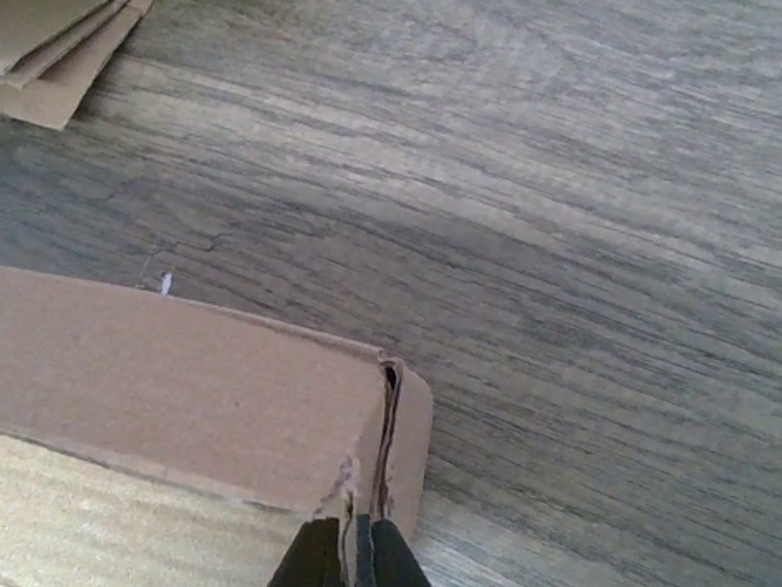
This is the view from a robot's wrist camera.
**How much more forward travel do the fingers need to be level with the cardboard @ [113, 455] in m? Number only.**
0.03

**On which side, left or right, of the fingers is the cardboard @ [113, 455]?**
left

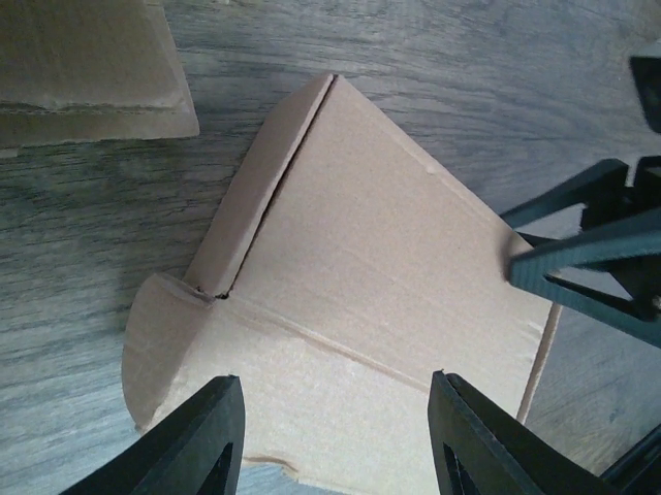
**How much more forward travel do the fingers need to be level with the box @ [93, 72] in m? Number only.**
0.06

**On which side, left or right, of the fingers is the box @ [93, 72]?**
left

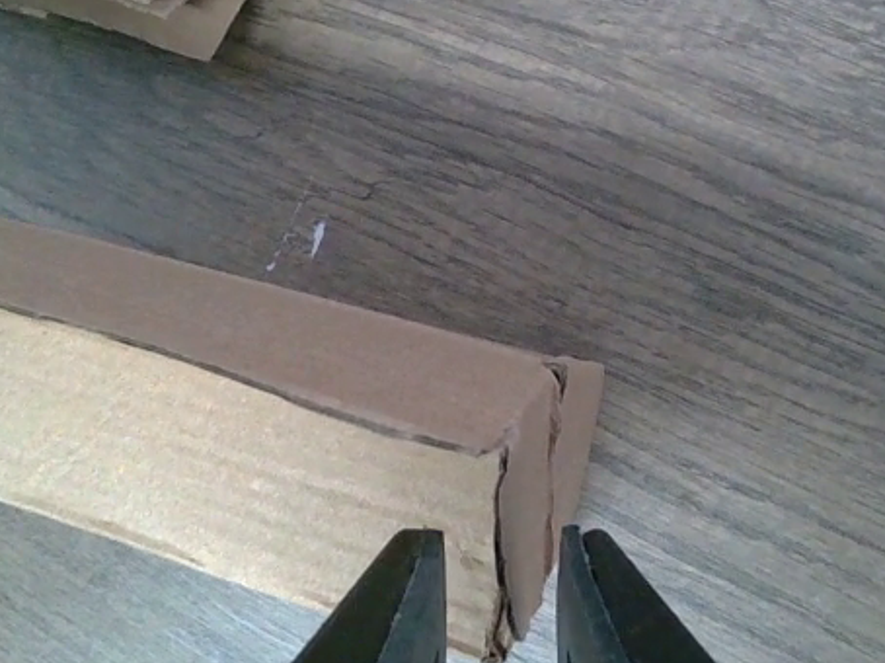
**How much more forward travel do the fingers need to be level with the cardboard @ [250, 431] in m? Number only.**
0.03

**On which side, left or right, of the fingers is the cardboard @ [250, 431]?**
left

